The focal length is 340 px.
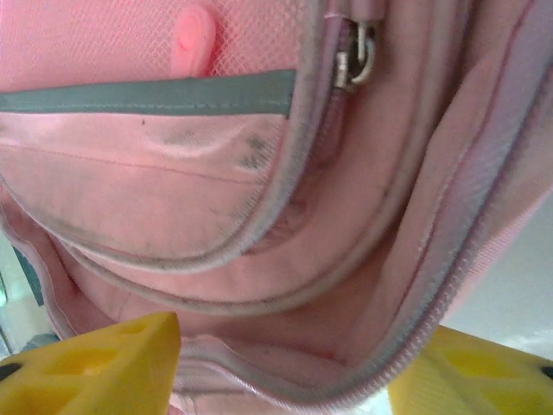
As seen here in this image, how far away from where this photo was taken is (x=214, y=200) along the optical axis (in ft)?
0.316

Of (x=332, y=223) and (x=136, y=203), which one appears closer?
(x=332, y=223)

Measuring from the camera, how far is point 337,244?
3.62 inches

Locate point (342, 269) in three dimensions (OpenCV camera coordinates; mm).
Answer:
(19, 17, 93)

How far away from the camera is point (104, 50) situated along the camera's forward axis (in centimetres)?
11.3

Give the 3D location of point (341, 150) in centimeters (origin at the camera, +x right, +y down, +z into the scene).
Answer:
(1.7, -1.4, 8.7)

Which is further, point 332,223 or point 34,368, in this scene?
point 332,223

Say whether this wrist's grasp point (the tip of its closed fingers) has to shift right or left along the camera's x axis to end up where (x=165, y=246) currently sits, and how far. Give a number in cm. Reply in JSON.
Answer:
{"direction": "left", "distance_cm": 3.7}

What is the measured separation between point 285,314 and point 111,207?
75mm

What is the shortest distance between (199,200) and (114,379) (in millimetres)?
52

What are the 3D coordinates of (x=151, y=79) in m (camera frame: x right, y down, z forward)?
(-0.038, -0.039, 0.103)

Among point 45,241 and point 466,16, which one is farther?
point 45,241

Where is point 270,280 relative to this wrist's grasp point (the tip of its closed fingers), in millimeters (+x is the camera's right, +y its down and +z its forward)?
(-3, -11, 10)

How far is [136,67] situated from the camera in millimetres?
106

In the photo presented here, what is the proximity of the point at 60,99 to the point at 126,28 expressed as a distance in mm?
45

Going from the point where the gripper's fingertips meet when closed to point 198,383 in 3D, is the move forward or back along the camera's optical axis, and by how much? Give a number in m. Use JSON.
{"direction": "forward", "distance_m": 0.022}

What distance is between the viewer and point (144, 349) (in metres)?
0.072

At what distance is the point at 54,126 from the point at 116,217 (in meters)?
0.048

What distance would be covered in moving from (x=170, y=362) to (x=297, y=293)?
1.54 inches

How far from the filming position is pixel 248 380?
0.094 m

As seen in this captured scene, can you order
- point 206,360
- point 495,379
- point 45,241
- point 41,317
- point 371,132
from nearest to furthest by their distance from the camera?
1. point 495,379
2. point 371,132
3. point 206,360
4. point 45,241
5. point 41,317

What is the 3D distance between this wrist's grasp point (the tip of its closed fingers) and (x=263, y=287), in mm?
16

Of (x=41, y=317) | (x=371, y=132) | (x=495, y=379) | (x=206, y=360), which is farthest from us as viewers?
(x=41, y=317)

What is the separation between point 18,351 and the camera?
0.570 metres

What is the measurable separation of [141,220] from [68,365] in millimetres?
55

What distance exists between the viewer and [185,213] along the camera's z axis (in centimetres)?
10.4

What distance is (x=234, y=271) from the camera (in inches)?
4.34
